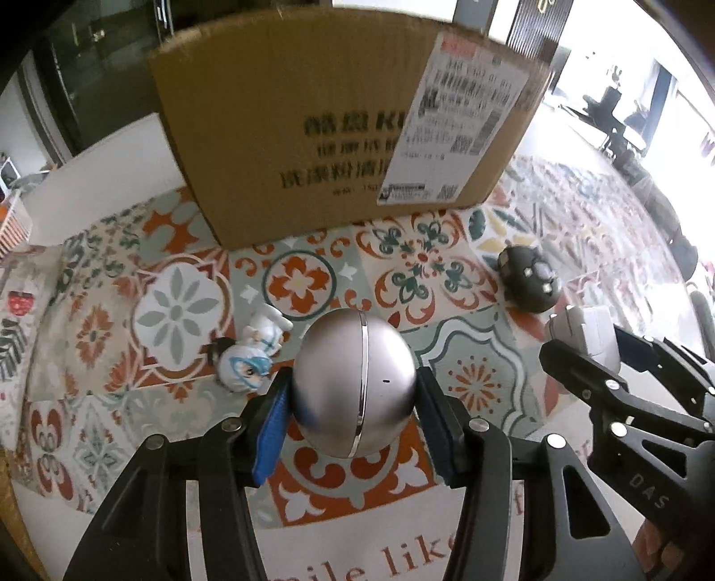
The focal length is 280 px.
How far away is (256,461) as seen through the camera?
6.6 centimetres

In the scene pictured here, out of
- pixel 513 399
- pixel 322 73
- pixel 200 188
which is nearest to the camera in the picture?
pixel 322 73

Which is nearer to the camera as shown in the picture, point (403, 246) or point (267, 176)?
point (267, 176)

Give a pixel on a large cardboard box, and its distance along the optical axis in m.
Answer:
(340,130), 0.123 m

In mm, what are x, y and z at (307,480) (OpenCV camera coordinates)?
(-27, 100, 131)

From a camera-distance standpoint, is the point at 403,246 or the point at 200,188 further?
the point at 403,246

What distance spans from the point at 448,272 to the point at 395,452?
131mm

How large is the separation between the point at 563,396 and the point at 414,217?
0.192 metres

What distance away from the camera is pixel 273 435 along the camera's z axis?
0.083 m

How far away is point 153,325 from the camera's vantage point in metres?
0.160

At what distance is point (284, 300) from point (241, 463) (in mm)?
123

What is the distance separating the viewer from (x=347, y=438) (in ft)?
0.312

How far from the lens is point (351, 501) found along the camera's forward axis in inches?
5.02

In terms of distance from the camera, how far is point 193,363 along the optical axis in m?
0.153

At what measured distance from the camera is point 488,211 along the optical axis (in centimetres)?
23.2

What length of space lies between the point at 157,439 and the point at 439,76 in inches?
7.71

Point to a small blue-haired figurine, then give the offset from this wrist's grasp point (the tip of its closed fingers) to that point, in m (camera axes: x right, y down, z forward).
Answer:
(255, 353), offset (-0.052, -0.009, 0.006)

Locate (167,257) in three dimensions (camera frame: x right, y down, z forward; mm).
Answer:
(-152, -38, 183)

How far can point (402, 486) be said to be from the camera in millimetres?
133
